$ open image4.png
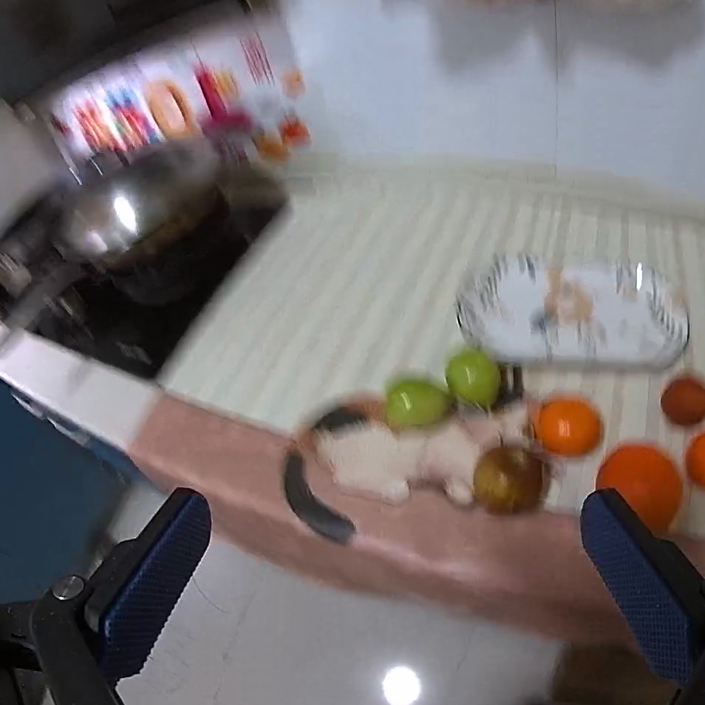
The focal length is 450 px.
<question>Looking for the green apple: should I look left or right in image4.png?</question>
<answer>right</answer>
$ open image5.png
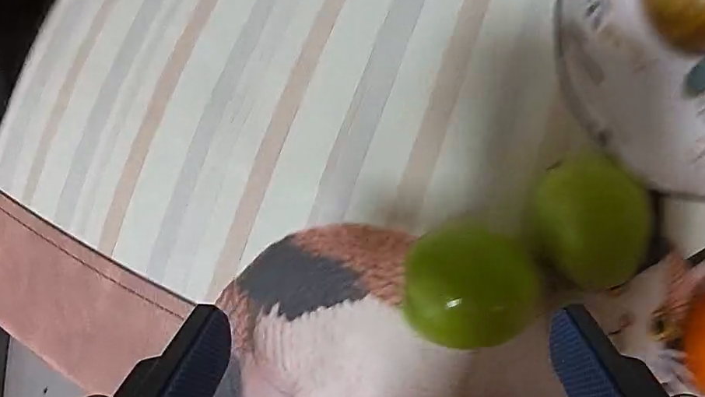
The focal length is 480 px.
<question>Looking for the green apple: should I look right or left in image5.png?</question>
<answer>right</answer>
